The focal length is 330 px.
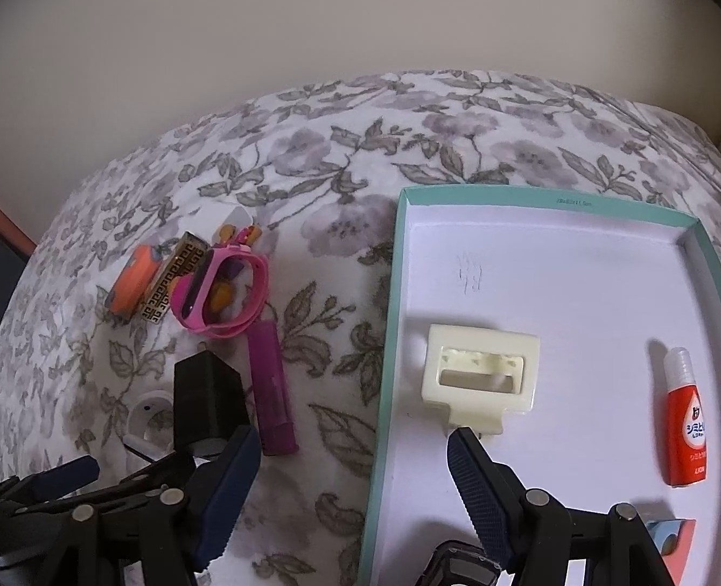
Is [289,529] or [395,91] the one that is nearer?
[289,529]

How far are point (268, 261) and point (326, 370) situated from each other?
0.273 ft

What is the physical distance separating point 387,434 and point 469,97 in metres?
0.340

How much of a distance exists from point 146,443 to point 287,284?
0.136 meters

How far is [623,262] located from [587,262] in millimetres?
31

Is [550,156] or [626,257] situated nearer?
[626,257]

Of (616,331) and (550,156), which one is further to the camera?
(550,156)

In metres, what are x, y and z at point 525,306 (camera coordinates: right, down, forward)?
(0.092, 0.005, 0.169)

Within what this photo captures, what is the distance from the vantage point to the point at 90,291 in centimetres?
27.6

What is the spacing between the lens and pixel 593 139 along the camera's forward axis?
9.39 inches

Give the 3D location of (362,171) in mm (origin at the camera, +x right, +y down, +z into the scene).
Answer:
(2, -101, 261)

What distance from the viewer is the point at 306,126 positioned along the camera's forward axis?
12.54 inches

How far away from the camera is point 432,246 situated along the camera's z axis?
204 mm

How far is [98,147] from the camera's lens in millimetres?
531

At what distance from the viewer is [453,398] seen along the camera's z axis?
13.1cm

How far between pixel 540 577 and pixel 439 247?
183mm

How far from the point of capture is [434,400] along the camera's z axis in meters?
0.134

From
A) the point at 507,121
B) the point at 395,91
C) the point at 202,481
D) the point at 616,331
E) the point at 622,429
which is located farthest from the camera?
the point at 395,91

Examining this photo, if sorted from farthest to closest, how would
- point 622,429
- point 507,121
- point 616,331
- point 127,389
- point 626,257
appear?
point 507,121, point 127,389, point 626,257, point 616,331, point 622,429

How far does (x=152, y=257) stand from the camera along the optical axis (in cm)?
25.8

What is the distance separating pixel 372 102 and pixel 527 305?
283 mm

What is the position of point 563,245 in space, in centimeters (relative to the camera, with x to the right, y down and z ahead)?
(13.0, -3.5, 18.3)

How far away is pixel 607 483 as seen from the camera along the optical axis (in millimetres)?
109
